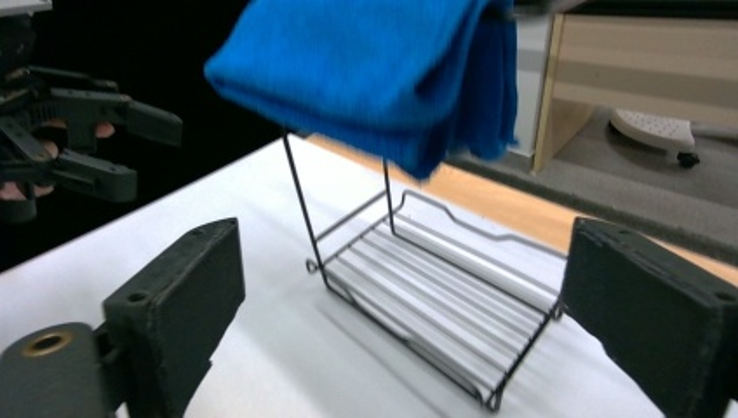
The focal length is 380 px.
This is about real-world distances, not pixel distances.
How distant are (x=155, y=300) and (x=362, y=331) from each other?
1.003 ft

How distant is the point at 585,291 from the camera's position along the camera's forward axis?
0.086 metres

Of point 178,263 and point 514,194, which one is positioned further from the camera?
point 514,194

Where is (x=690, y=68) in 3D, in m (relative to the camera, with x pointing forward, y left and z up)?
(1.061, -0.909, 0.395)

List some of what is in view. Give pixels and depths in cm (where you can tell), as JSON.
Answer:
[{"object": "rack", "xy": [427, 296], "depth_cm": 37.2}, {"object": "towel", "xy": [375, 74]}]

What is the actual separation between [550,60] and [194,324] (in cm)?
149.9

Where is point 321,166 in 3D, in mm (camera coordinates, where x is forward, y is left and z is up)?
(598, 74, 67)

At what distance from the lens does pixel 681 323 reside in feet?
0.211

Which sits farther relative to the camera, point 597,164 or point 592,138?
point 592,138

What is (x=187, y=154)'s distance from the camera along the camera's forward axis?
1525 mm

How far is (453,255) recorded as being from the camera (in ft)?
1.350

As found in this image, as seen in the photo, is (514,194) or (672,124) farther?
(672,124)

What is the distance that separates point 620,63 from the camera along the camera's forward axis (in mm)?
1172

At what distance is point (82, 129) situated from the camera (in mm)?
284

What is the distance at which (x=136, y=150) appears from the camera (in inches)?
54.17

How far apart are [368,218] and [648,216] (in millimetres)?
1242

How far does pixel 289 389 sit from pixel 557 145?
1.633 meters

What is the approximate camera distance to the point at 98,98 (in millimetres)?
284
